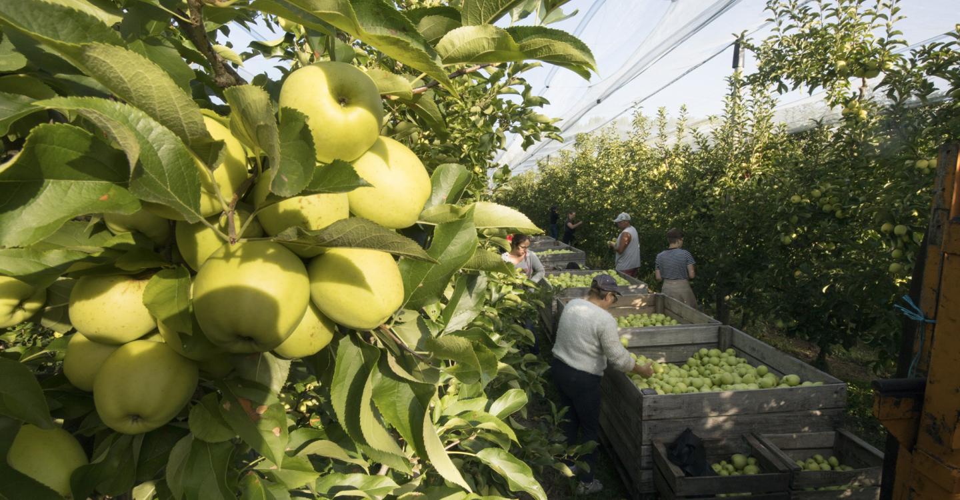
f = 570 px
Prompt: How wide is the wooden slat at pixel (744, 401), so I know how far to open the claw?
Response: 0.4 ft

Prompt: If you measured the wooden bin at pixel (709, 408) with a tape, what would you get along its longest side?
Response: 4.4 ft

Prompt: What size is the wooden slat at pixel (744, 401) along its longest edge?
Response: 3.6 ft

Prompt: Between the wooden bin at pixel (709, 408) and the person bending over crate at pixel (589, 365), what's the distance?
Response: 2.2 ft

